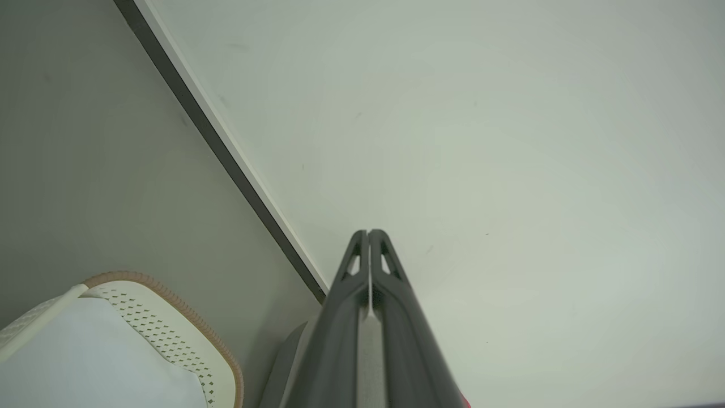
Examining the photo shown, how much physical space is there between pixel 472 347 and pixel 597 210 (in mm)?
693

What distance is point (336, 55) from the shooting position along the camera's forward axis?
0.54 metres

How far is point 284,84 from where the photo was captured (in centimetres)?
58.0

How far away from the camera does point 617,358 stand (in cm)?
103.0

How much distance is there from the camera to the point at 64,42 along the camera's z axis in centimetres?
41.8

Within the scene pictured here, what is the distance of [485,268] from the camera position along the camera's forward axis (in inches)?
32.66

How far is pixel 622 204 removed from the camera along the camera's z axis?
653 millimetres

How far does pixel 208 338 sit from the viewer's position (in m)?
0.40

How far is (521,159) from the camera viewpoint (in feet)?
2.04

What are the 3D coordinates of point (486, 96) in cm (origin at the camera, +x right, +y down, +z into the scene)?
(25.2, -24.5, 55.4)

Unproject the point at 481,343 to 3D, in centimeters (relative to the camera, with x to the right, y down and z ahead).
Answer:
(46.3, 49.6, 106.5)

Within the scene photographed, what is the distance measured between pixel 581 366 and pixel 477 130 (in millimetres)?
1148

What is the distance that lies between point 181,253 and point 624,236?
1.07 meters

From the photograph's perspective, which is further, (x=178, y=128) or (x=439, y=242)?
(x=439, y=242)

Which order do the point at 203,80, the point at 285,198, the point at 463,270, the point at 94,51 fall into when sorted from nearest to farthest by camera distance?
the point at 94,51 → the point at 203,80 → the point at 285,198 → the point at 463,270

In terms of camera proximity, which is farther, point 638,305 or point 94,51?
point 638,305

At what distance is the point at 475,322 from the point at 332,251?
1.931 ft

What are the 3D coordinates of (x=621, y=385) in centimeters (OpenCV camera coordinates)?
(114.1, 74.2, 114.5)

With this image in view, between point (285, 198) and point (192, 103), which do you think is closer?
point (192, 103)

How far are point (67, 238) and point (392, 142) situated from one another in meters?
0.59

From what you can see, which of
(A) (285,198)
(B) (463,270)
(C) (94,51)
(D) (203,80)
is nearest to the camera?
(C) (94,51)

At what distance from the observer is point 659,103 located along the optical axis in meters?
0.52

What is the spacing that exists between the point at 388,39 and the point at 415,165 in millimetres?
268
